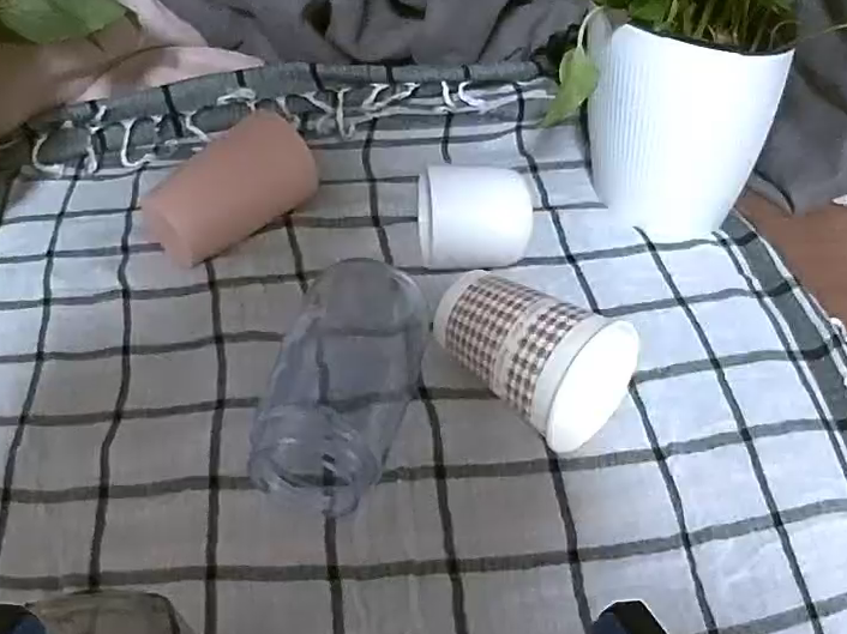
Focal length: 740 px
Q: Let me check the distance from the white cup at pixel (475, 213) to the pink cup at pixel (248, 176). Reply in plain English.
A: Around 0.151 meters.
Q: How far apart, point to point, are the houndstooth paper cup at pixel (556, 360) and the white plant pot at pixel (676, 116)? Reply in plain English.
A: About 0.198 meters apart.
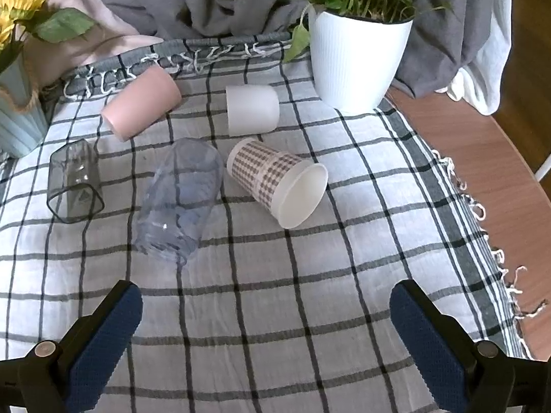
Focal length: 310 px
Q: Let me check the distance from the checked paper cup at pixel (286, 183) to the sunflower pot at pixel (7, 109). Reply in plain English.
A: Around 0.431 meters.
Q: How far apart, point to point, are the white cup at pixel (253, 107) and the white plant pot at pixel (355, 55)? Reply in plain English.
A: About 0.143 meters apart.
